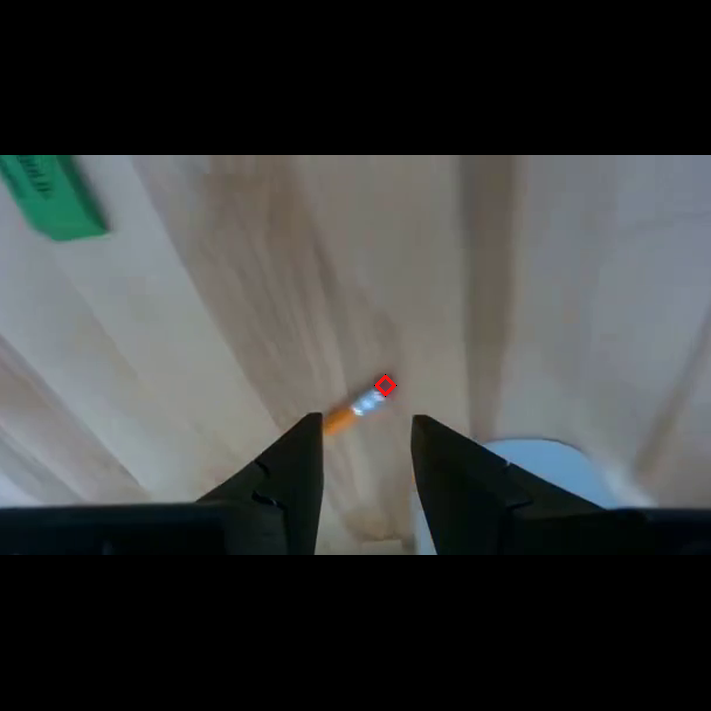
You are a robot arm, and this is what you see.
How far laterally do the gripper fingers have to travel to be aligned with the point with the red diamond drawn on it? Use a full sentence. The horizontal offset in the image from the tool tip to the point with the red diamond drawn on it is 0.3 in to the right.
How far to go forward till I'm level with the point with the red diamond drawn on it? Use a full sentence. The along-axis distance from the fingertips to the point with the red diamond drawn on it works out to 1.9 in.
